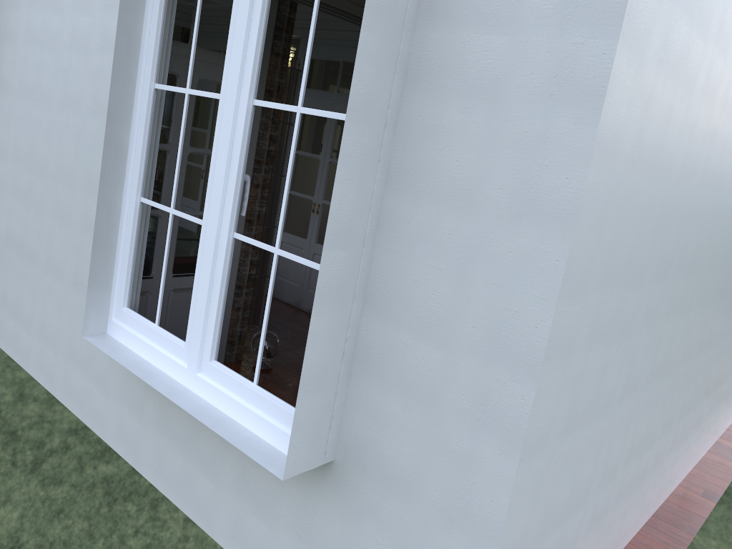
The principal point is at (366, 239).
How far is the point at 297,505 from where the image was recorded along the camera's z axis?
8.31ft

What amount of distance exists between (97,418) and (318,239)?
3.24 meters

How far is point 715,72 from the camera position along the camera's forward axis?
2497 millimetres

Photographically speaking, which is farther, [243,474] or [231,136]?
[243,474]

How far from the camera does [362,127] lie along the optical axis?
2072 millimetres

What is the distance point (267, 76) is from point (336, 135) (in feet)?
5.93

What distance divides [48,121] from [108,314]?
149 centimetres

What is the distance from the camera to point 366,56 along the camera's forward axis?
2004mm

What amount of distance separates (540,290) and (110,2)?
2.86m

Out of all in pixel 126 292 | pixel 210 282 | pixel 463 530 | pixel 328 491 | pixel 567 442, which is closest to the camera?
pixel 463 530

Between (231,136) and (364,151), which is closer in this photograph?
(364,151)

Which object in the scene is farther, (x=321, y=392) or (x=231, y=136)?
(x=231, y=136)

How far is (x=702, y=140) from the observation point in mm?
2597

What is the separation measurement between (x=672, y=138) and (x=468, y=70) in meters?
0.84

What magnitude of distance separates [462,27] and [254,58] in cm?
89

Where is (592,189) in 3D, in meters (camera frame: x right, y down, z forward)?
(0.65, -0.14, 1.83)

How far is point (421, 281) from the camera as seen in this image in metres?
2.14

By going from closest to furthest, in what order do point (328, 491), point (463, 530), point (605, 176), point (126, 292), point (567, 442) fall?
point (605, 176), point (463, 530), point (567, 442), point (328, 491), point (126, 292)

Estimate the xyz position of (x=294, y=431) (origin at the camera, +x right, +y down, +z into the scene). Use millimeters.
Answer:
(-246, 664, 2187)

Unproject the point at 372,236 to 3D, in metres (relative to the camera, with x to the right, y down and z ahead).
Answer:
(0.02, -0.01, 2.25)

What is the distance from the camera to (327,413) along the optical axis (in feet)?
7.54

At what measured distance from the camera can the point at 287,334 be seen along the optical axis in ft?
19.0

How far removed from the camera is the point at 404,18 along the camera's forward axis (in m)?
2.10
